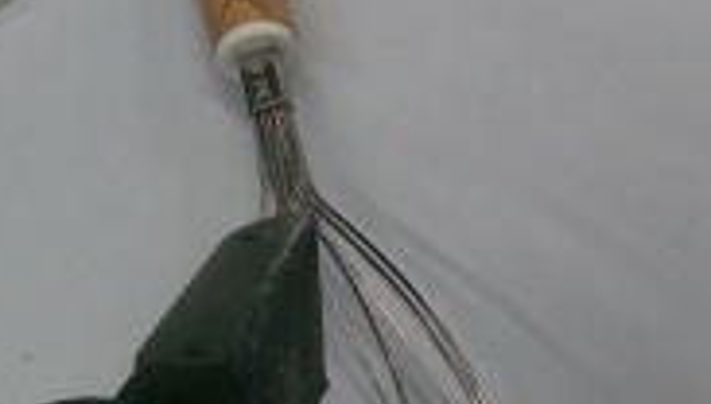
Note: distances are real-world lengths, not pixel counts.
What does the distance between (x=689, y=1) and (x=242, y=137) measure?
0.13 meters

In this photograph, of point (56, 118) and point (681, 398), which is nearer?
point (681, 398)

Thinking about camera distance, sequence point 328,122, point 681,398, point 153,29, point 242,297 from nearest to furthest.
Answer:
point 242,297
point 681,398
point 328,122
point 153,29

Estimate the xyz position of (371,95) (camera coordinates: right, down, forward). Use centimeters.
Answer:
(0.5, -2.8, 22.7)

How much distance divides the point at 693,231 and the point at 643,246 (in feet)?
0.04

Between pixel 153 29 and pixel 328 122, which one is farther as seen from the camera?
pixel 153 29

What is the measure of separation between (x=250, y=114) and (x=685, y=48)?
0.382ft

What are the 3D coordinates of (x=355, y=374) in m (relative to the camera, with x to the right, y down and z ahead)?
(0.000, 0.038, 0.188)

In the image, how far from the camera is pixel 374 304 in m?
0.20

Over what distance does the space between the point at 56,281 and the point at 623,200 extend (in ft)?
0.45

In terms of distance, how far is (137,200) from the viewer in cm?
22.0

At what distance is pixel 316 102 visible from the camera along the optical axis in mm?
228

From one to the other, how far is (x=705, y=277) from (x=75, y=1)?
0.624 feet

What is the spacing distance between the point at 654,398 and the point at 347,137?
0.329ft

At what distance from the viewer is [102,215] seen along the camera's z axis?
21.9 centimetres

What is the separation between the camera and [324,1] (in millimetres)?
247

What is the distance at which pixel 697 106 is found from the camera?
0.693 feet

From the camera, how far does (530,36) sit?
9.07 inches

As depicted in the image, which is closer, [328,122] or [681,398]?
[681,398]

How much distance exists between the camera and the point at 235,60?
219 mm

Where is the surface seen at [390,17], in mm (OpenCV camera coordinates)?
(11, -51, 240)

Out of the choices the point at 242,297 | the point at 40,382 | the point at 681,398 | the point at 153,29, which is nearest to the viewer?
the point at 242,297

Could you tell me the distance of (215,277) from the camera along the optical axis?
89 millimetres
